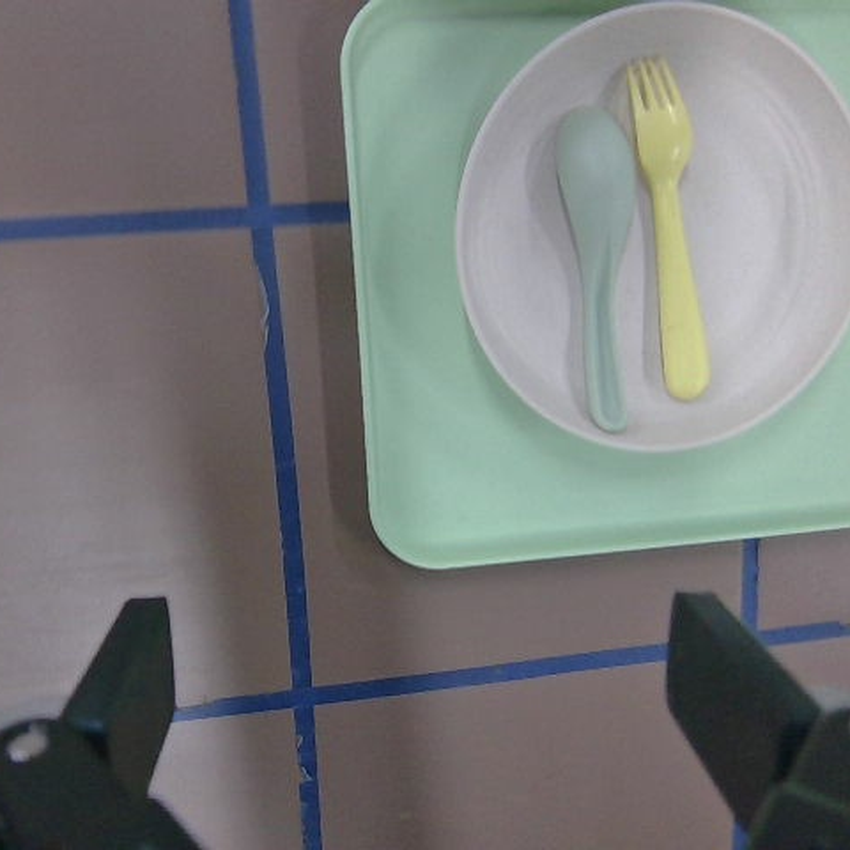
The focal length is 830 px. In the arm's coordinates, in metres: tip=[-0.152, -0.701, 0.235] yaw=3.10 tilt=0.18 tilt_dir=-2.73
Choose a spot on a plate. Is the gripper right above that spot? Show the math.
Plate: at (778, 199)
Spot straight below the gripper: (314, 442)
Error right in the image: about 0.222 m
Error up in the image: about 0.110 m
Image right, in the arm's axes = (cos(yaw), sin(yaw)) = (cos(3.10), sin(3.10)) = (-0.999, 0.042)
Image up, in the arm's axes = (-sin(yaw), cos(yaw)) = (-0.042, -0.999)
Move = error right * image right + error up * image up = 0.222 * (-0.999, 0.042) + 0.110 * (-0.042, -0.999) = (-0.226, -0.101) m
Goal = tip + move = (-0.152, -0.701) + (-0.226, -0.101) = (-0.378, -0.802) m
Distance to move = sqrt((-0.226)^2 + (-0.101)^2) = 0.248 m
Lined up (within 0.02 m)? 0.248 >= 0.02, so no
